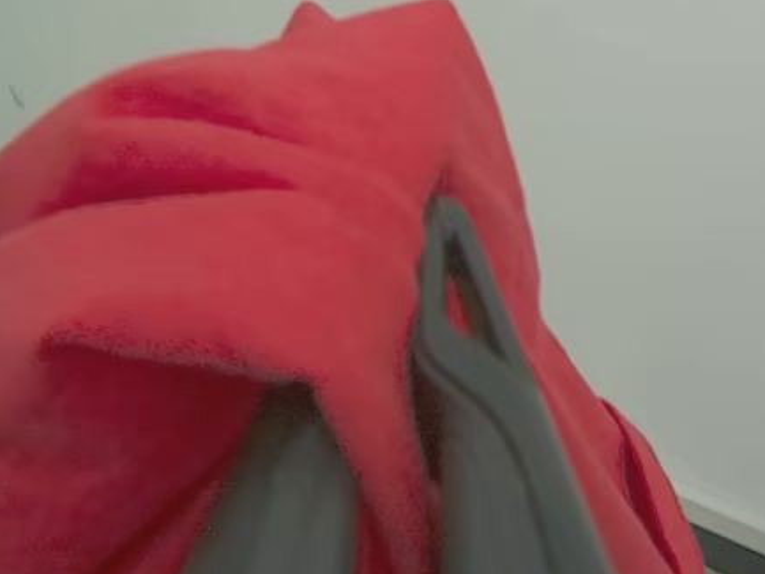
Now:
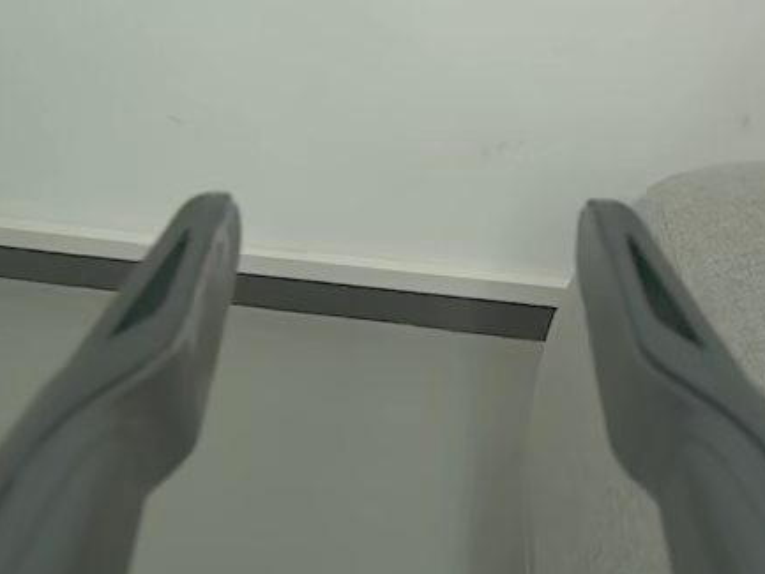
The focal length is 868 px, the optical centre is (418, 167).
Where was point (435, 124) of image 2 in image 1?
out of view
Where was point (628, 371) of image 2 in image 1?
on the gripper
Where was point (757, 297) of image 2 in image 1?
out of view
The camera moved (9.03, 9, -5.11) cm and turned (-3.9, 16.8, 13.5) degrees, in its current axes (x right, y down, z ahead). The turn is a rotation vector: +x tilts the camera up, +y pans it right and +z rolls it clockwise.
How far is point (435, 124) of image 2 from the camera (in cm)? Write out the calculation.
Match in image 1: out of view, so can't triangulate
Depth by eye: about 74.4 cm
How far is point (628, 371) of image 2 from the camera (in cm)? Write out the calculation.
Match in image 1: it moves with the camera, so can't triangulate
Depth by eye: about 8.8 cm
